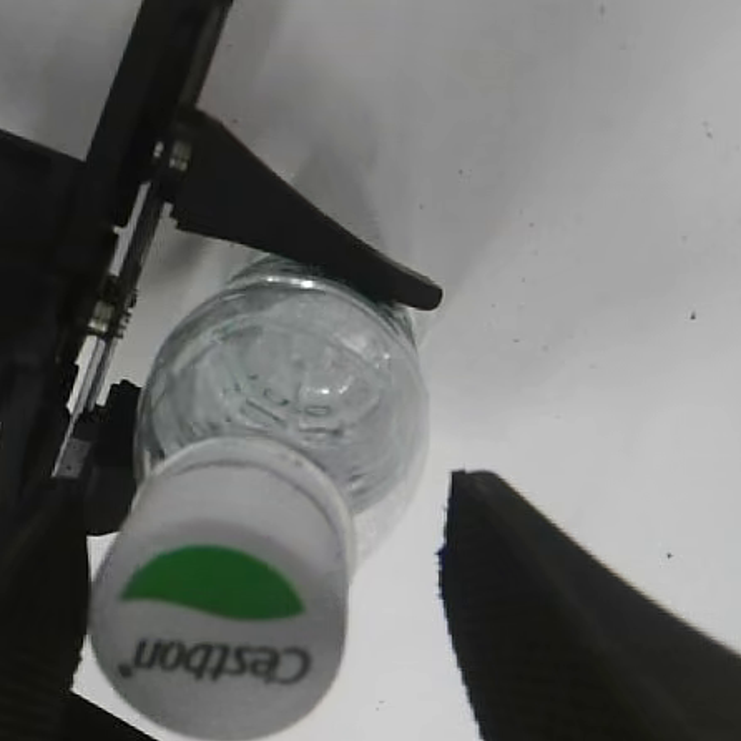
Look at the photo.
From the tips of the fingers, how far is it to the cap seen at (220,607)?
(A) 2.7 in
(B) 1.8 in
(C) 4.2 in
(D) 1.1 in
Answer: D
